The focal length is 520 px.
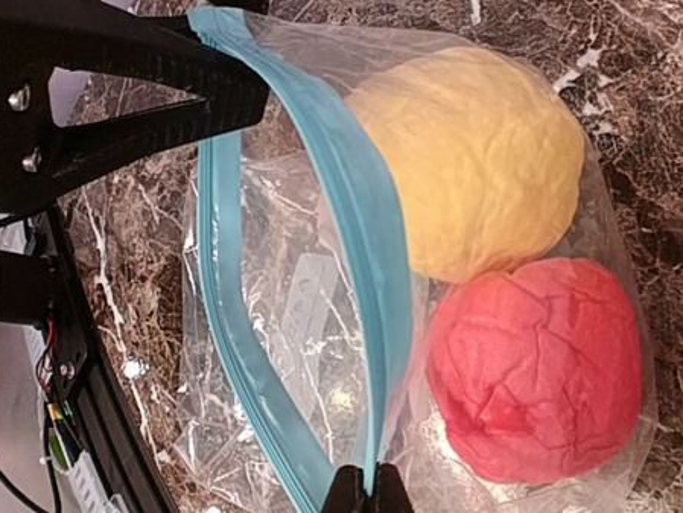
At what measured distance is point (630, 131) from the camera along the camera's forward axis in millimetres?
169

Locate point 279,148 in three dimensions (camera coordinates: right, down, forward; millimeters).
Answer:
(-33, -57, 270)

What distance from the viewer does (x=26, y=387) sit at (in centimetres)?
45.8

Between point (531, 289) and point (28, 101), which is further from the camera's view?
point (531, 289)

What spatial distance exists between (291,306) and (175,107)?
5.34 inches

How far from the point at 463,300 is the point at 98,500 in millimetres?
357

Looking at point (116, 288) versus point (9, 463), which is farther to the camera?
point (9, 463)

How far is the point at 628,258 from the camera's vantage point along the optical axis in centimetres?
16.5

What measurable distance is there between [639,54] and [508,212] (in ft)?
0.340

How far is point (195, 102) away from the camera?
130mm

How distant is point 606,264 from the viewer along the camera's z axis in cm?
16.5

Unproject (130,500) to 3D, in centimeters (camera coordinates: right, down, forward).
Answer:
(-15.1, 17.5, 32.5)

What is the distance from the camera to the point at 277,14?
30.1 centimetres

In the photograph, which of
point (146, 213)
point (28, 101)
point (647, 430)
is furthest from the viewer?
point (146, 213)

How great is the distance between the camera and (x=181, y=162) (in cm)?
33.7

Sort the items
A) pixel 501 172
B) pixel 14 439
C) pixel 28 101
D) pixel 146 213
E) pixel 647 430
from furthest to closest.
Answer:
pixel 14 439 > pixel 146 213 > pixel 647 430 > pixel 501 172 > pixel 28 101

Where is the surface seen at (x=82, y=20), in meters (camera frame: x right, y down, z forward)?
(-0.056, -0.050, 0.095)

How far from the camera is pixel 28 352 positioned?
461mm

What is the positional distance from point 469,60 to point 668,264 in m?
0.098

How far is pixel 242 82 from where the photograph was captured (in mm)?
124

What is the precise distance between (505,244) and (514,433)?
0.050 m

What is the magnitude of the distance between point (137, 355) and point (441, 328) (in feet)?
0.868

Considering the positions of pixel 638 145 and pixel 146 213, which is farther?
pixel 146 213
